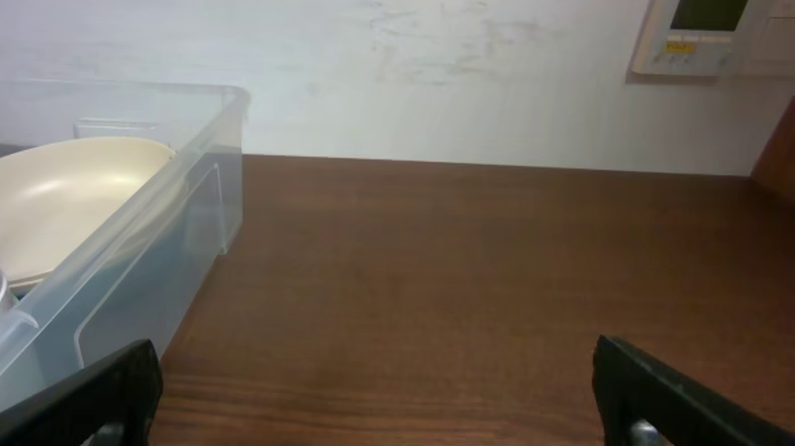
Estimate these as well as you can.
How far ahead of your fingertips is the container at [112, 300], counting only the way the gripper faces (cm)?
10.7
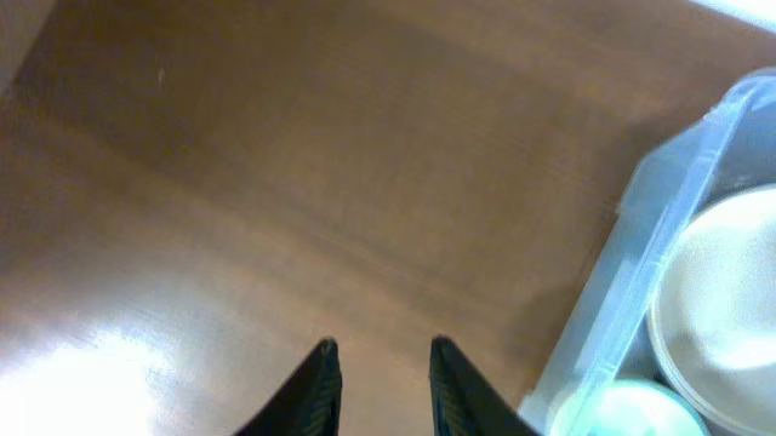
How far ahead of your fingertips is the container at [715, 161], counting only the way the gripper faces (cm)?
18.0
